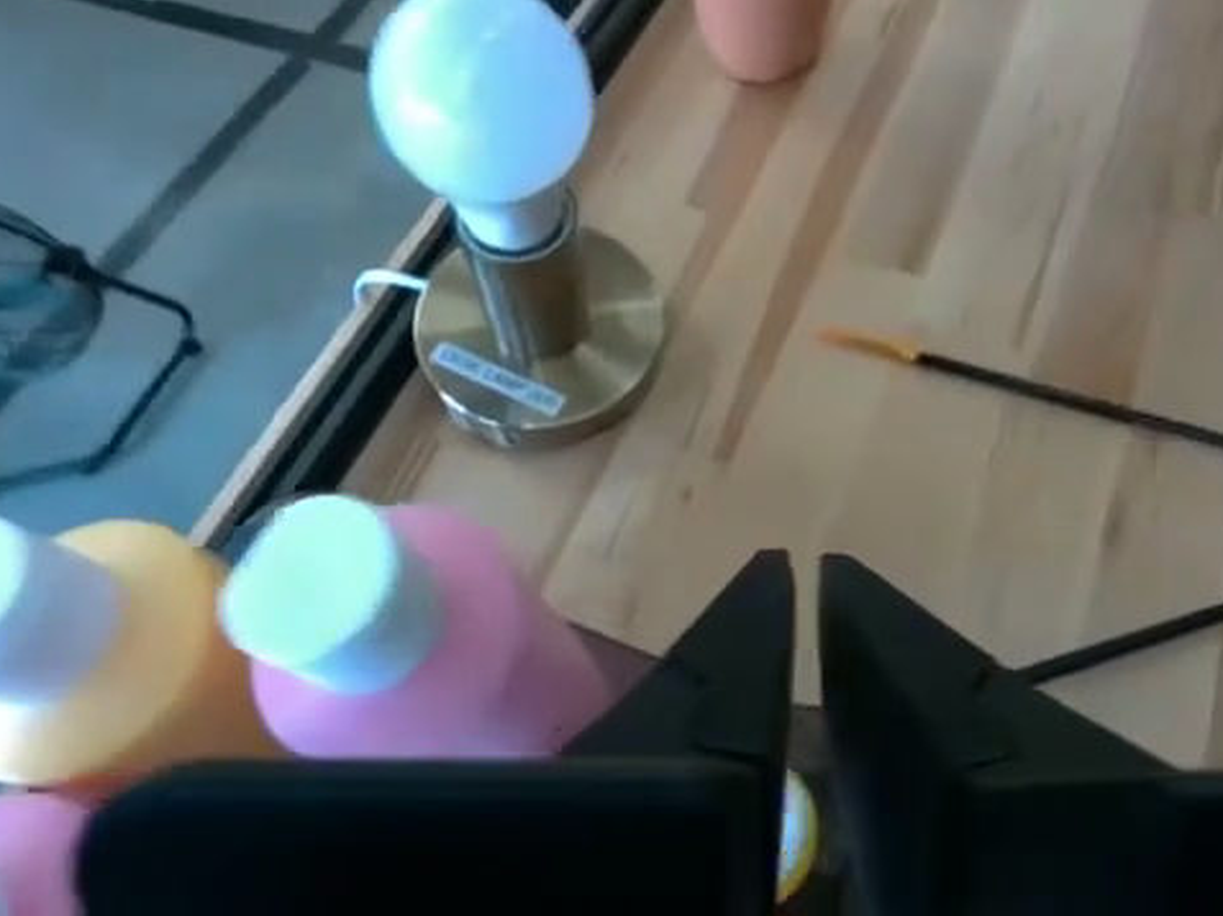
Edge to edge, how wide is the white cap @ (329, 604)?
~3 cm

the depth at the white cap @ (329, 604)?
~12 cm

